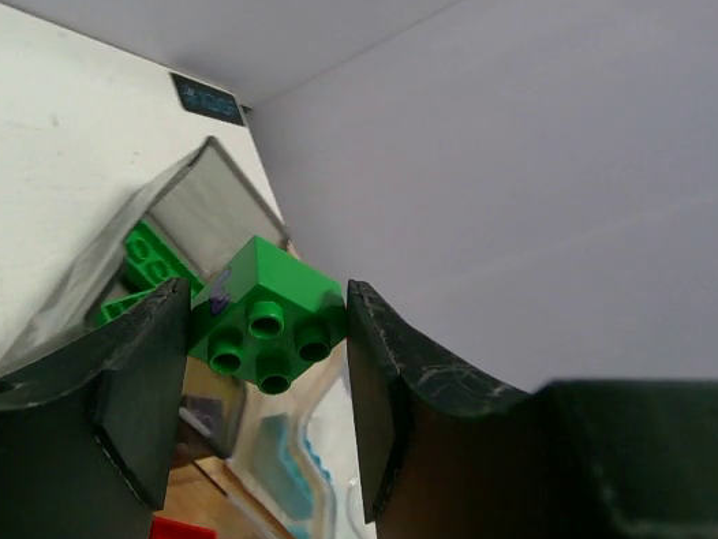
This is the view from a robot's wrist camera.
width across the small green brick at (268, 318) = 3.6 centimetres
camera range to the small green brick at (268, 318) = 12.9 centimetres
